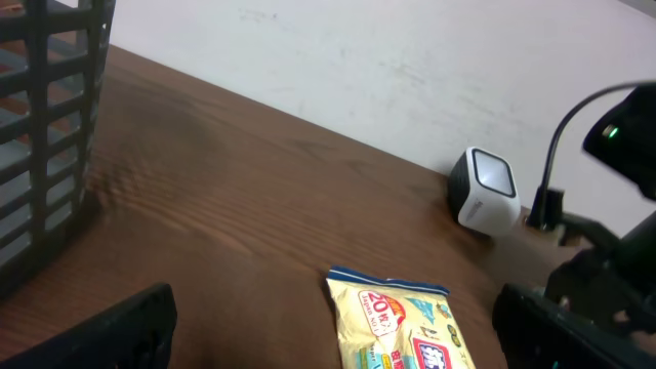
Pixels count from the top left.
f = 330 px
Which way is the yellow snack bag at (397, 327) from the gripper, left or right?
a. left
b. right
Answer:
b
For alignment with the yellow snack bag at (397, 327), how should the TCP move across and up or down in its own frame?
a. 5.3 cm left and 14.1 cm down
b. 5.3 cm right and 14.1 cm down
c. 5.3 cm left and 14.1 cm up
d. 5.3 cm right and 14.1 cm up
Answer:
b
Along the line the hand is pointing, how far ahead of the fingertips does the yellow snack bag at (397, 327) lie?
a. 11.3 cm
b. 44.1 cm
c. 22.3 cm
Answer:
a
